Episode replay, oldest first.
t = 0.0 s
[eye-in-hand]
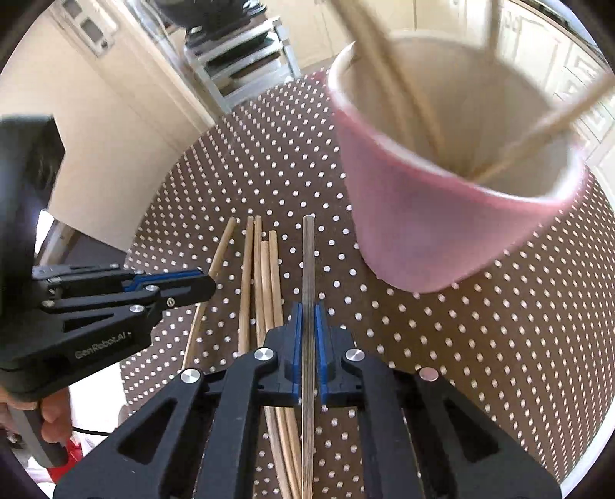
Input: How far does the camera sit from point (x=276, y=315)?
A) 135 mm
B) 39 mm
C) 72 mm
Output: A)
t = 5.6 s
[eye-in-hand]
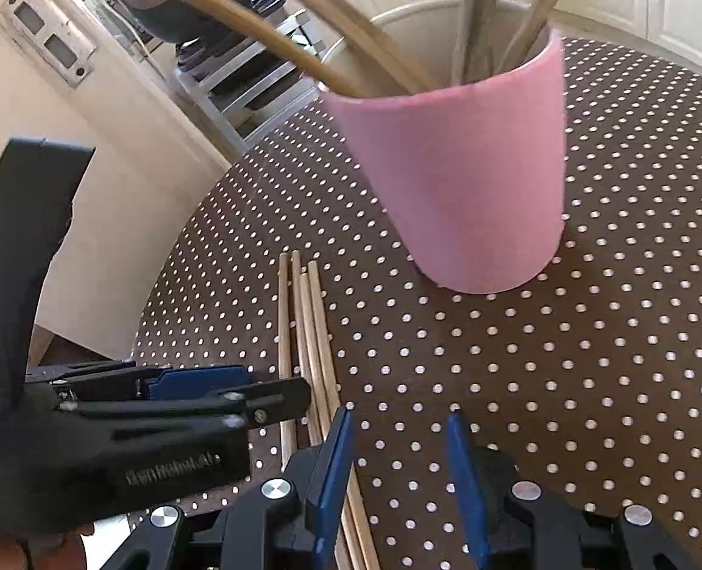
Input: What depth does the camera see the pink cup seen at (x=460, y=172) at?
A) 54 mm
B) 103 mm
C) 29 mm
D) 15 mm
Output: B)
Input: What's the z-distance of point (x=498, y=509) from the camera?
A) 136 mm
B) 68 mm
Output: B)
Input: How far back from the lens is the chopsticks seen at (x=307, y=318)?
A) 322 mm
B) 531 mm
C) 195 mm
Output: C)
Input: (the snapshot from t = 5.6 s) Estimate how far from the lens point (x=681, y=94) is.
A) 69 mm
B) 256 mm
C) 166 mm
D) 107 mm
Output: C)
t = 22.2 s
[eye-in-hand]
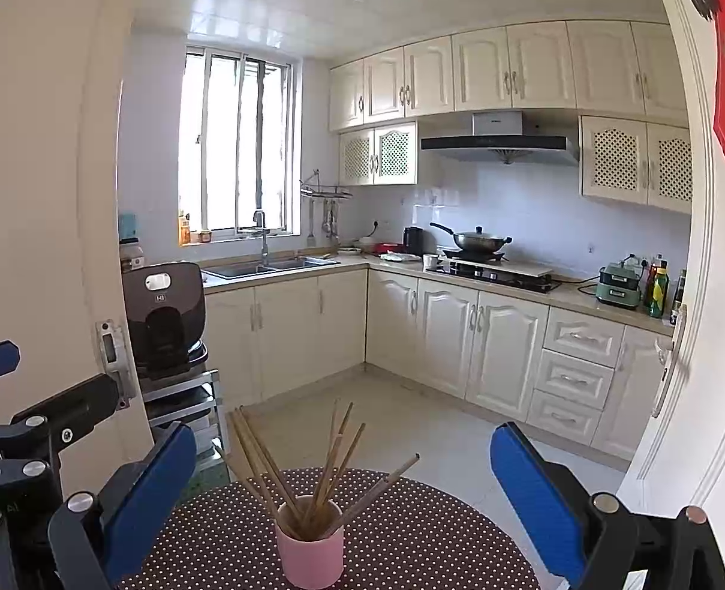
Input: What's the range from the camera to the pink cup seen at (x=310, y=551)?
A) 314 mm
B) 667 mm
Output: A)
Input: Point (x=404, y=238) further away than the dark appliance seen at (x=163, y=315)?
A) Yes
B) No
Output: A)
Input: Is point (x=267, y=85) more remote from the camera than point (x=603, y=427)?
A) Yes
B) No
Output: A)
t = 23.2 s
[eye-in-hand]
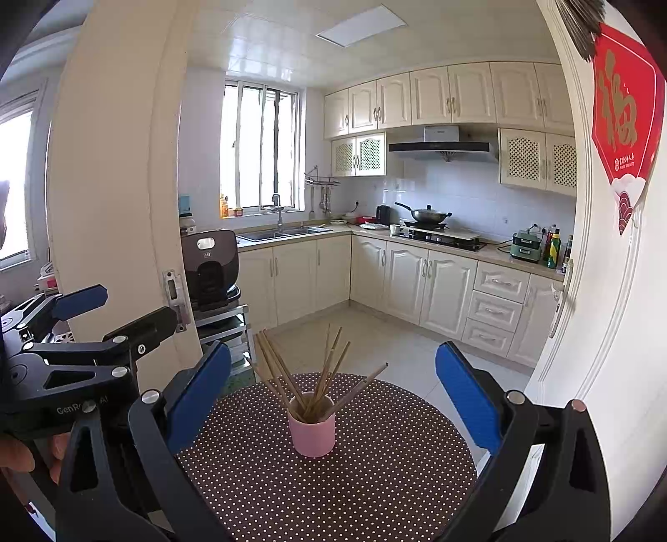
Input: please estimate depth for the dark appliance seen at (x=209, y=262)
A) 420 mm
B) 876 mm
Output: B)
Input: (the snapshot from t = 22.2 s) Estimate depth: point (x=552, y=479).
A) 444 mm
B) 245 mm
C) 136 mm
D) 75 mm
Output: D)
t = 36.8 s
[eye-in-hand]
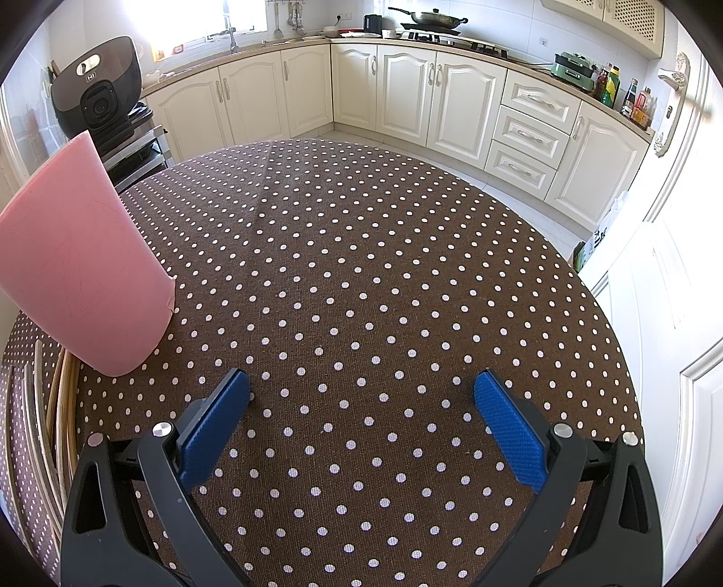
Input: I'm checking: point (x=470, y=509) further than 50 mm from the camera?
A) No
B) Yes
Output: B)
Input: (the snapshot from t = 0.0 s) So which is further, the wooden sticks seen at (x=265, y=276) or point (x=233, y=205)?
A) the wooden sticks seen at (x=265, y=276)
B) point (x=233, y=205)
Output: B)
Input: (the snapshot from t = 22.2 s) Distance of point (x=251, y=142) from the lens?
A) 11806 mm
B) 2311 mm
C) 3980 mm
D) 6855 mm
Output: B)
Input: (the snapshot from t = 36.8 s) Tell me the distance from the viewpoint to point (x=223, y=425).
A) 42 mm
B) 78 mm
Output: B)
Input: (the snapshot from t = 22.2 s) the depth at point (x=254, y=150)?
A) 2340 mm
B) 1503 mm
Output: A)
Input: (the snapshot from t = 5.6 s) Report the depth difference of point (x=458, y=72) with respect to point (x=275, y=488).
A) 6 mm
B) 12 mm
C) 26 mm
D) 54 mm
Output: D)
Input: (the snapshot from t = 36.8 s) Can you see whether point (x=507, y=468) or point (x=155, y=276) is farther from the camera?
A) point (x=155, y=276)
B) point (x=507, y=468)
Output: A)
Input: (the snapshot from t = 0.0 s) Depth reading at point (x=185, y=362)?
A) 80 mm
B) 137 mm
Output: B)
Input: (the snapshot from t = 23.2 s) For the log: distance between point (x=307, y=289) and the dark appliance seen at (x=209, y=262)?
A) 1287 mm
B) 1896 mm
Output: A)
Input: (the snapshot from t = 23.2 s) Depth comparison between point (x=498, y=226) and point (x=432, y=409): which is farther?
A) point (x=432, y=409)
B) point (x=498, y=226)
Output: B)
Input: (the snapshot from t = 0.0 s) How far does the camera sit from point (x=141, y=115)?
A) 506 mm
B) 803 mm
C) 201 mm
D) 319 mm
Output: C)
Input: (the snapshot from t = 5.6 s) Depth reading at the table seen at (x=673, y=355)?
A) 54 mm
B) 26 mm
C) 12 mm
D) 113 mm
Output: D)
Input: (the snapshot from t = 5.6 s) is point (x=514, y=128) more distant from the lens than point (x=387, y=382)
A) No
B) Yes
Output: A)
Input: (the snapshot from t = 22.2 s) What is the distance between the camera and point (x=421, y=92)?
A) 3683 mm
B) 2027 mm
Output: B)
